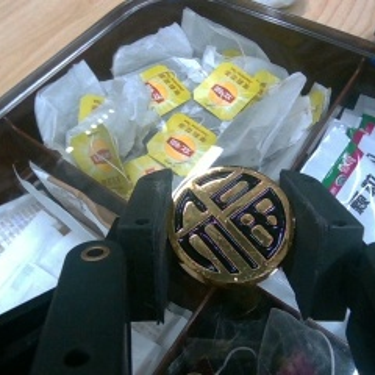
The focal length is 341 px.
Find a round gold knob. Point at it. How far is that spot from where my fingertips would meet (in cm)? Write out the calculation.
Where the fingertips would meet: pixel (222, 210), depth: about 11.4 cm
Round gold knob: pixel (230, 225), depth: about 8.4 cm
Ahead = object depth - fingertip depth = 8.4 - 11.4 = -3.0 cm
Right of the fingertips: about -0.1 cm
Down from the fingertips: about 0.2 cm
Distance = sqrt(ahead^2 + right^2 + down^2) = sqrt((-3.0)^2 + (-0.1)^2 + 0.2^2) = 3.0 cm
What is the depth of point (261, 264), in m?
0.08
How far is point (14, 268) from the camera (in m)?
0.15
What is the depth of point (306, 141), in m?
0.15
